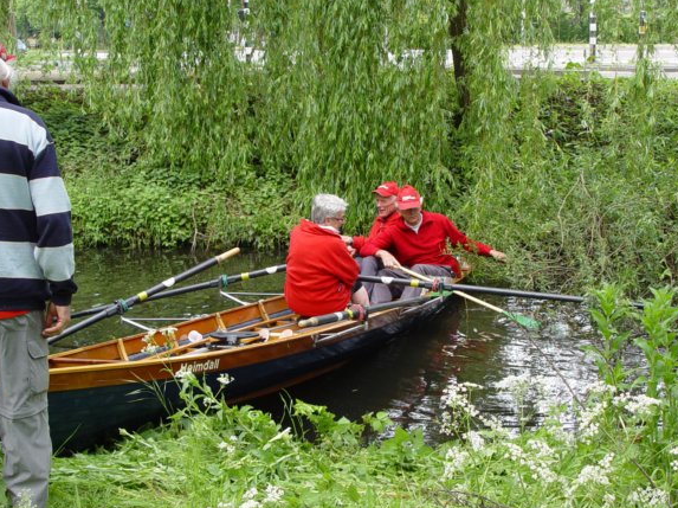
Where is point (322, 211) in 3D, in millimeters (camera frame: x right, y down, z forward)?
(-118, -303, 6825)

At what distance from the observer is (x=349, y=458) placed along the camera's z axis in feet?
15.7

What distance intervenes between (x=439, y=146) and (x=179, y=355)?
182 inches

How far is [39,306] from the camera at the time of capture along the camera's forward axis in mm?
3396

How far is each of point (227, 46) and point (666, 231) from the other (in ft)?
16.9

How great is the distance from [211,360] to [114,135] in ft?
25.1

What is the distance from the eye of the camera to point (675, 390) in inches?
156

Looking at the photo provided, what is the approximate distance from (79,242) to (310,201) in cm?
390

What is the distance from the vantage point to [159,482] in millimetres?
4339

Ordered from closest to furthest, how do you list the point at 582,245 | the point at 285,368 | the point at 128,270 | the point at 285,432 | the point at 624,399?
the point at 624,399 → the point at 285,432 → the point at 285,368 → the point at 582,245 → the point at 128,270

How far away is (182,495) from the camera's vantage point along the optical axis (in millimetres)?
4145

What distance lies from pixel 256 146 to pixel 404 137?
3.02 meters

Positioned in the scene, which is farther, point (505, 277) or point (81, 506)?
point (505, 277)

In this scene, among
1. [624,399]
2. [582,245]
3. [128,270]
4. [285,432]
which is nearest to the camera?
[624,399]

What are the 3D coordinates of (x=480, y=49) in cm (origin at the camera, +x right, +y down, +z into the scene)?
(127, -184, 864)

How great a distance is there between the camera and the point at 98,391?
5189 millimetres

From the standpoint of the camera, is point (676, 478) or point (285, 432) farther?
point (285, 432)

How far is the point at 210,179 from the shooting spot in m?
13.2

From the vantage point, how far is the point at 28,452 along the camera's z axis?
3.44 m

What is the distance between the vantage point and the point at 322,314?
283 inches

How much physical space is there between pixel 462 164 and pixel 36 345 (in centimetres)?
722

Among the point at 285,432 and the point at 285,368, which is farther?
the point at 285,368

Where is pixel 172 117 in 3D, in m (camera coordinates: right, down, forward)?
(-1.89, -1.54, 10.85)
